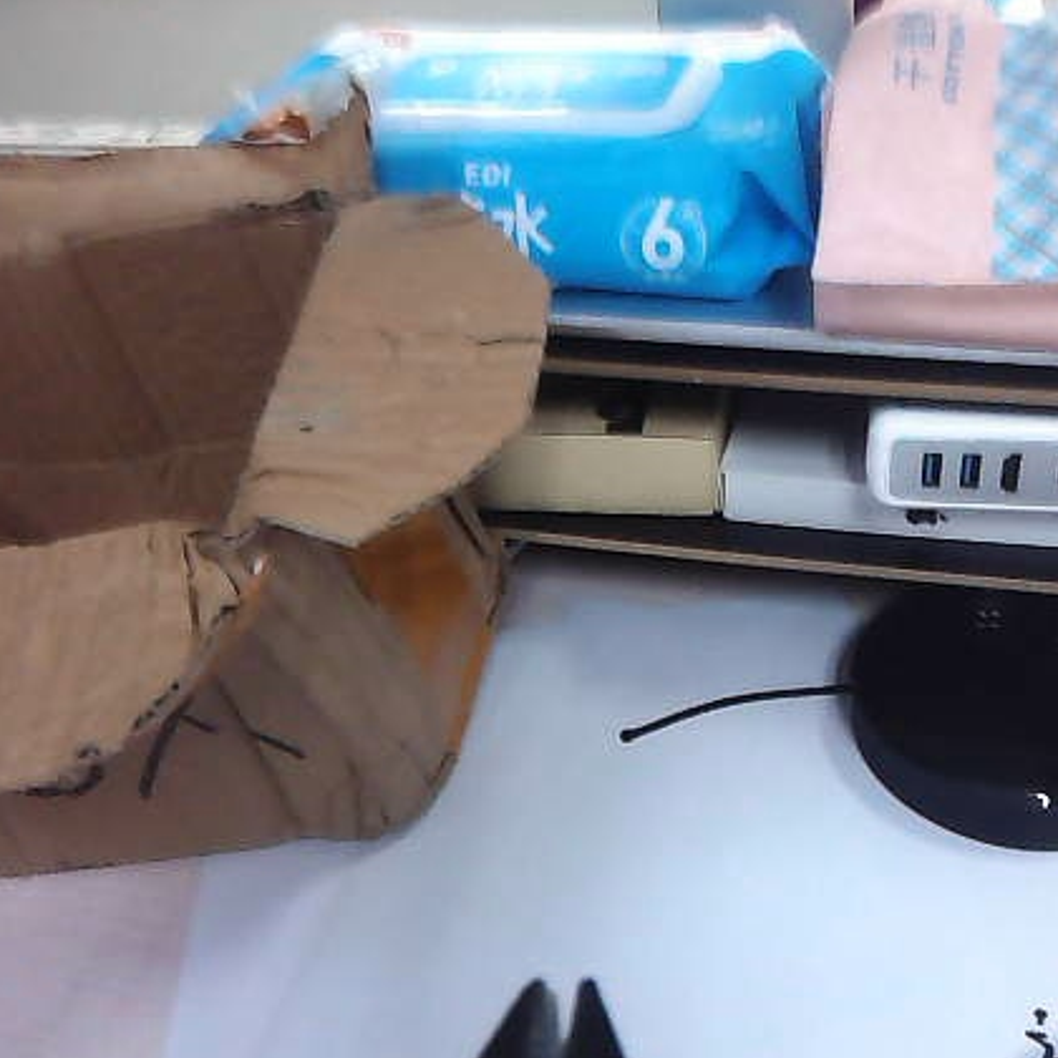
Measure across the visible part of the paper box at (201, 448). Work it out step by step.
Physical span ~ 19.5 cm
Endpoints: (201, 149), (201, 850)
Span in pixels = 850 - 149 = 701 px
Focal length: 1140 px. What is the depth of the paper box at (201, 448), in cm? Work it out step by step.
Distance from the camera = focal length * physical span / span in pixels = 1140 * 19.5 / 701 = 31.7 cm
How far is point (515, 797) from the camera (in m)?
0.34
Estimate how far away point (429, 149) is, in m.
0.34
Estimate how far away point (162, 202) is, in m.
0.30
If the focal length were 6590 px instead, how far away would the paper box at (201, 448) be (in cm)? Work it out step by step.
Distance from the camera = focal length * physical span / span in pixels = 6590 * 19.5 / 701 = 183.3 cm
